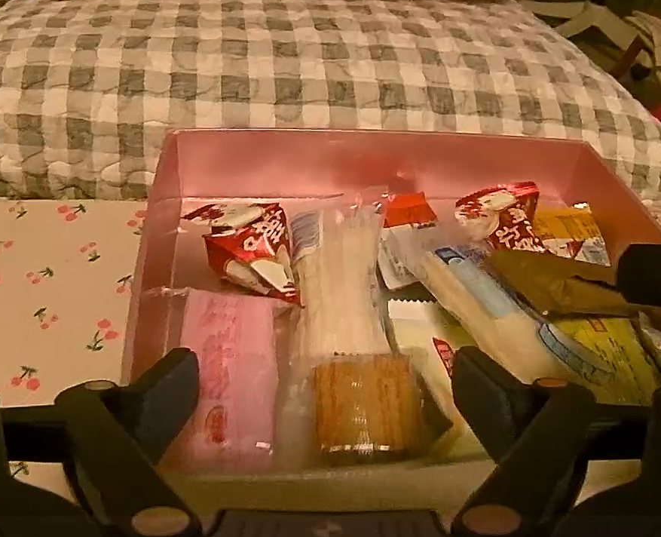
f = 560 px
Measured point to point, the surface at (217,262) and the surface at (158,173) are 5.5 cm apart.
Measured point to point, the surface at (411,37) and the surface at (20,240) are 27.5 cm apart.
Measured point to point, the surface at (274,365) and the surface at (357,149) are 15.2 cm apart.
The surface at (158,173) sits 25.3 cm from the camera.
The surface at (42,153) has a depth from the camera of 29.0 cm.
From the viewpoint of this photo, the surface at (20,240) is 27.6 cm away.
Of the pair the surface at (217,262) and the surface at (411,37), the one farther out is the surface at (411,37).
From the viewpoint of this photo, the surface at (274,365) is 20.0 cm away.
